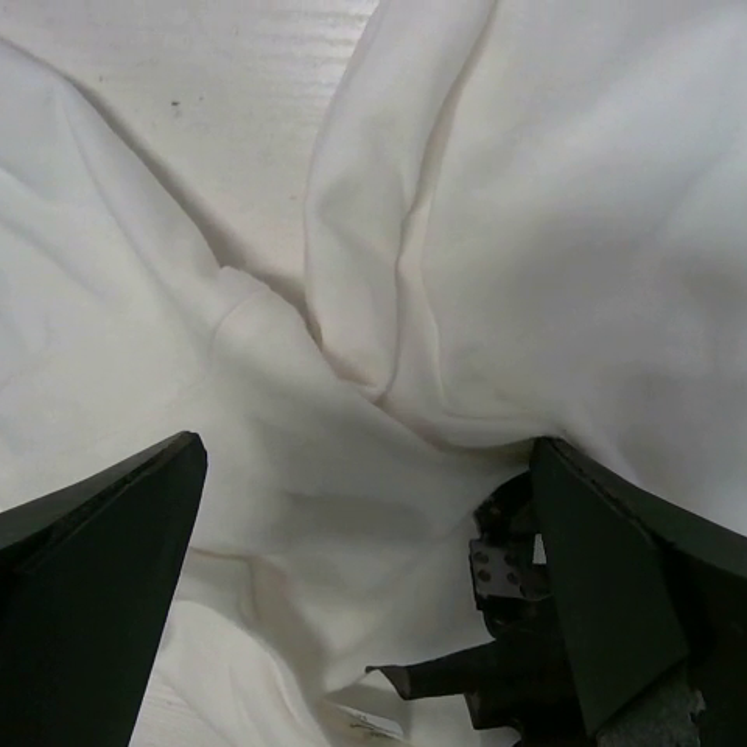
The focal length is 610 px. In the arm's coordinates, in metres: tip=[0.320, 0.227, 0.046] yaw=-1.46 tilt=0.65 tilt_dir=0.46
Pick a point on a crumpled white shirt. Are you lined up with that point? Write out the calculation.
Crumpled white shirt: pixel (643, 234)
Where the gripper would land if it went straight down: (389, 422)
Error right in the image ≈ 0.062 m
Error up in the image ≈ 0.052 m
Image right, in the arm's axes = (cos(yaw), sin(yaw)) = (cos(-1.46), sin(-1.46)) = (0.111, -0.994)
Image up, in the arm's axes = (-sin(yaw), cos(yaw)) = (0.994, 0.111)
Move = error right · image right + error up · image up = 0.062 · (0.111, -0.994) + 0.052 · (0.994, 0.111) = (0.059, -0.056) m
New position = tip + move = (0.320, 0.227) + (0.059, -0.056) = (0.379, 0.171) m
Distance to move = √(0.059² + (-0.056)²) = 0.081 m
Lined up (within 0.02 m)? 0.081 ≥ 0.02, so no
